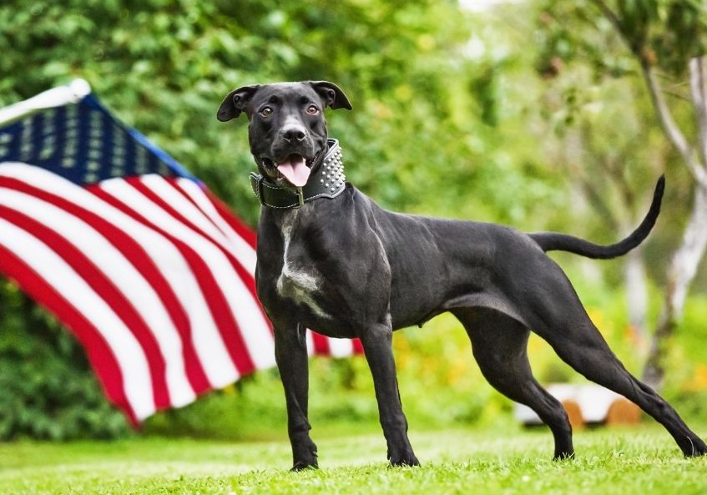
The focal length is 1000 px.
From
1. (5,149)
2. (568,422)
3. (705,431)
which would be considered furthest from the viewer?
(705,431)

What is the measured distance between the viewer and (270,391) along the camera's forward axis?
1453cm

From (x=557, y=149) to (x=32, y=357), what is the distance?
12.3 meters

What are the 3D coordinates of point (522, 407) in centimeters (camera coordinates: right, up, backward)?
(187, -177, -1101)

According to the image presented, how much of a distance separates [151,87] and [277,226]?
4.87 meters

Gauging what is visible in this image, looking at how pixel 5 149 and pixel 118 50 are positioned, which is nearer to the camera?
pixel 5 149

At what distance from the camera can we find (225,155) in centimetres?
966

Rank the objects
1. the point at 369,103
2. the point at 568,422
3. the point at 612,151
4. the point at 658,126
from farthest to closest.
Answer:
the point at 658,126, the point at 612,151, the point at 369,103, the point at 568,422

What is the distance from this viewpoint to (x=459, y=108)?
1736 centimetres

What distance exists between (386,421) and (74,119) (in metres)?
3.09

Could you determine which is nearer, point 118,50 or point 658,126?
point 118,50

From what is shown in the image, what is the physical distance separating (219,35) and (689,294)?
2392 centimetres

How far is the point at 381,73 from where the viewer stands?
1125cm

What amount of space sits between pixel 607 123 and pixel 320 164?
13372 millimetres

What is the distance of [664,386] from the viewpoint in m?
12.5

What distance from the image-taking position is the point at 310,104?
4612 mm

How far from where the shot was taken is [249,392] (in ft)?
46.9

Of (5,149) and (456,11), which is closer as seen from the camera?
(5,149)

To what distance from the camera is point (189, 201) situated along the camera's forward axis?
712 cm

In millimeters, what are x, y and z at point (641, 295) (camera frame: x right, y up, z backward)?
(5261, -884, -18205)

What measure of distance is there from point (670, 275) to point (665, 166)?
28.4 ft

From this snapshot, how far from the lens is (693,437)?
4934mm

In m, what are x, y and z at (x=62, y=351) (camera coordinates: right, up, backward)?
(-3.06, -1.09, -10.48)
